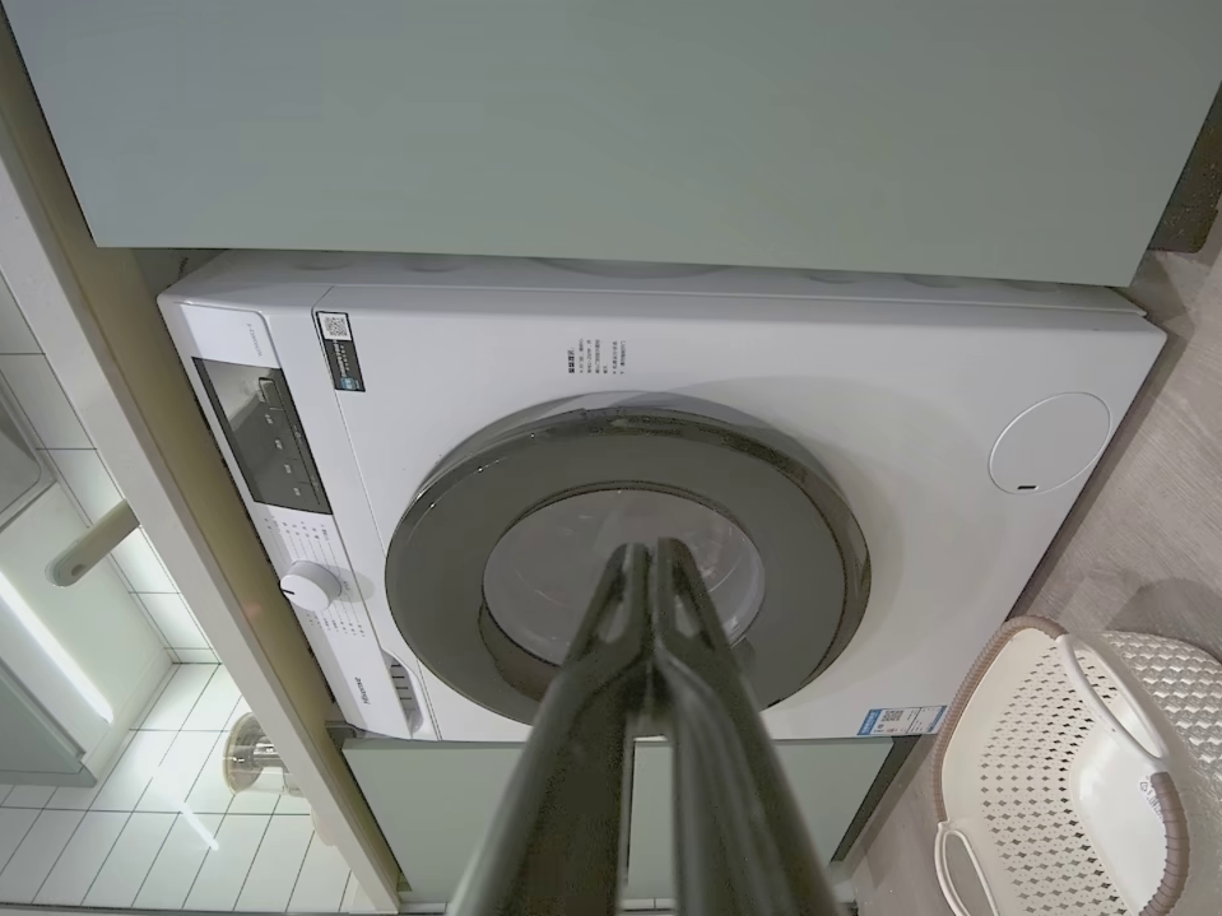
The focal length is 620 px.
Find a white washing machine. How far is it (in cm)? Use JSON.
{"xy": [491, 417], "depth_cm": 52.1}
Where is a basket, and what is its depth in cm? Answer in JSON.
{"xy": [1132, 799], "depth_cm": 56.4}
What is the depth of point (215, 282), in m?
0.502
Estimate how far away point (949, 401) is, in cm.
53.5
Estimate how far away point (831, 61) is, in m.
0.389
